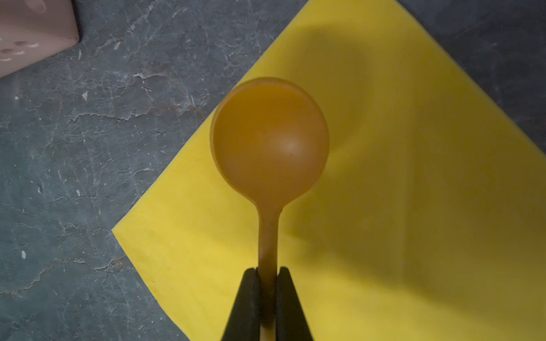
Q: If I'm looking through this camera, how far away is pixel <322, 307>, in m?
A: 0.124 m.
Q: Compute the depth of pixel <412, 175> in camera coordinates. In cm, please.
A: 9.8 cm.
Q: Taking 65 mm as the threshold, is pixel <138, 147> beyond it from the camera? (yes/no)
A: Yes.
